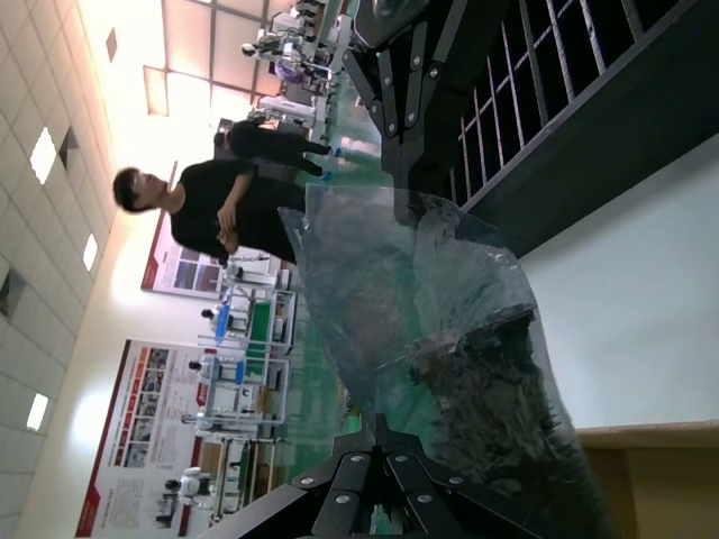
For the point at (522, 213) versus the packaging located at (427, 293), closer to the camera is the packaging located at (427, 293).
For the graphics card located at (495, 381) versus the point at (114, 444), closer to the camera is the graphics card located at (495, 381).
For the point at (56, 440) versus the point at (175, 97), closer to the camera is the point at (56, 440).
